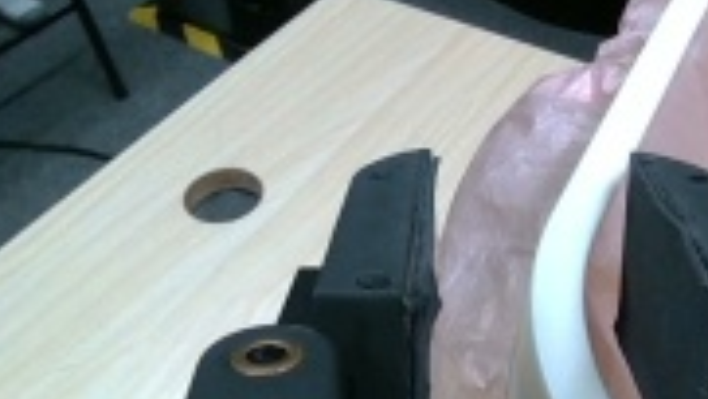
(1) How much farther from the camera is the point at x=623, y=279 than the point at x=702, y=303?
Solution: Approximately 2.1 cm
(2) Along the viewing direction, how far away is the point at x=283, y=60?
Solution: Approximately 65.5 cm
(3) How far does the camera sit from the point at x=170, y=385?
Solution: Approximately 45.6 cm
(4) From where this photo was taken, how far away is the point at x=659, y=217?
Solution: Approximately 8.5 cm
(5) Estimate the distance that separates the point at x=702, y=303 and the point at x=373, y=354.
Solution: Approximately 3.0 cm
